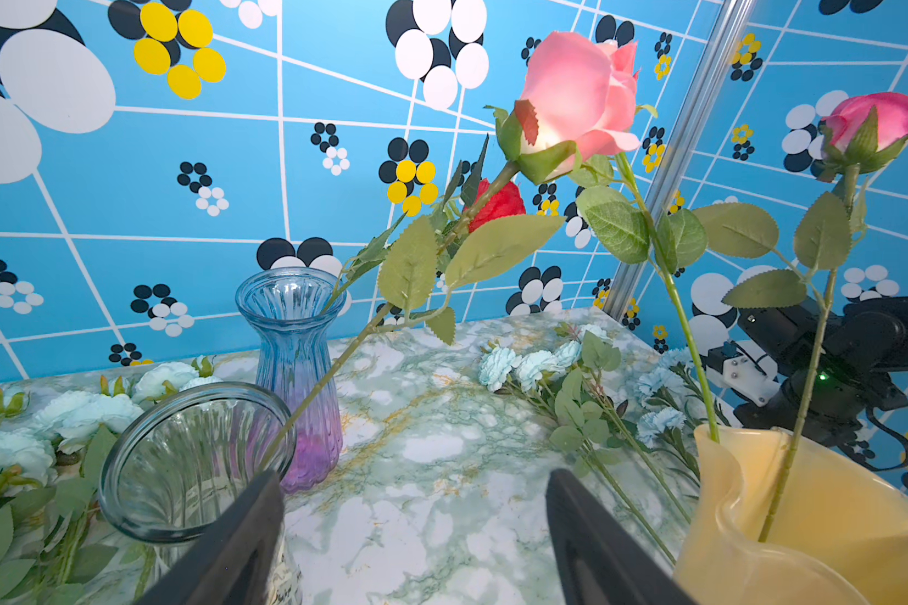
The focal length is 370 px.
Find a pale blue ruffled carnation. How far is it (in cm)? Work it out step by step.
Pixel: (501, 358)
Edge pixels: (483, 385), (508, 348)
Apparent size = sqrt((508 - 483)**2 + (385 - 348)**2) = 45 px
Physical size ~ 7.1 cm
Distance from the camera = focal length * physical size / apparent size = 370 * 7.1 / 45 = 58.4 cm
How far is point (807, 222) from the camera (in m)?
0.283
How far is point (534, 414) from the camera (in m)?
0.574
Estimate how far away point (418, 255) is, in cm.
18.2
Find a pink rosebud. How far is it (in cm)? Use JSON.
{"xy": [578, 90], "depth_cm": 15.8}
